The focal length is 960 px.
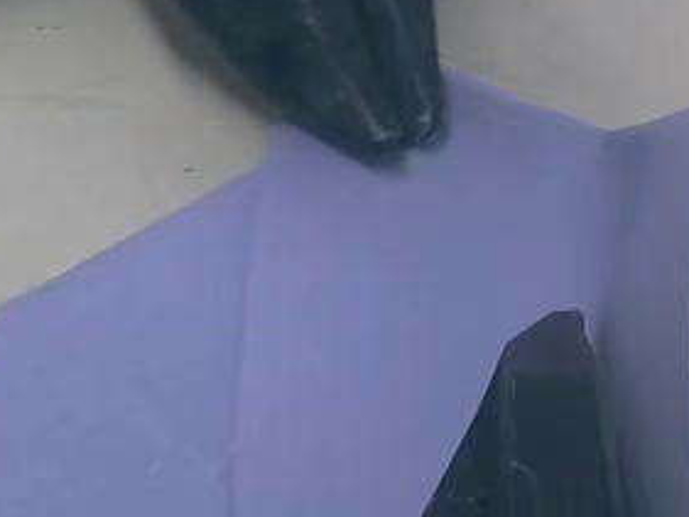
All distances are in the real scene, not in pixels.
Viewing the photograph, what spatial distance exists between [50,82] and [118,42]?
1.2 centimetres

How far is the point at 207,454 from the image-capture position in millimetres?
105

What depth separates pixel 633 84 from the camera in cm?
15.5

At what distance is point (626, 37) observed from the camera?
6.44 inches

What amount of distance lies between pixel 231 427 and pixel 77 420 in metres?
0.016

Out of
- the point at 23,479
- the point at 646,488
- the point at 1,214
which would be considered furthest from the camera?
the point at 1,214

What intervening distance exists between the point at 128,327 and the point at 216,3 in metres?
0.046

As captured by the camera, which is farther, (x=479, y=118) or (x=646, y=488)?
(x=479, y=118)

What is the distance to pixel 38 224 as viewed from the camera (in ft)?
0.448

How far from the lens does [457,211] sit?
12.5 cm

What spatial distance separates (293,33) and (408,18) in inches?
0.61

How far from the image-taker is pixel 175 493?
10.3 cm

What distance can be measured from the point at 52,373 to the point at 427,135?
55 millimetres

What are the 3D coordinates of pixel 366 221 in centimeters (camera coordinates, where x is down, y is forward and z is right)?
(-0.5, 12.4, 0.3)

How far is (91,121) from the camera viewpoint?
14.7cm

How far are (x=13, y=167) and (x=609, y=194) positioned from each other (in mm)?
82

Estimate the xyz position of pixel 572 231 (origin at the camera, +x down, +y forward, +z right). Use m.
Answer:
(-0.003, 0.121, 0.029)

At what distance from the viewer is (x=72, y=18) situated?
160 mm

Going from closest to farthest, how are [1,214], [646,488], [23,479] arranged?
[646,488], [23,479], [1,214]

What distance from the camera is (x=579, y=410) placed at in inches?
2.90

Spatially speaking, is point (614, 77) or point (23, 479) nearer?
point (23, 479)

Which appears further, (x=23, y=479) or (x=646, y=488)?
(x=23, y=479)

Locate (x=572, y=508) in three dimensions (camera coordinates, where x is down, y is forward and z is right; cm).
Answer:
(1.7, 6.5, 1.6)
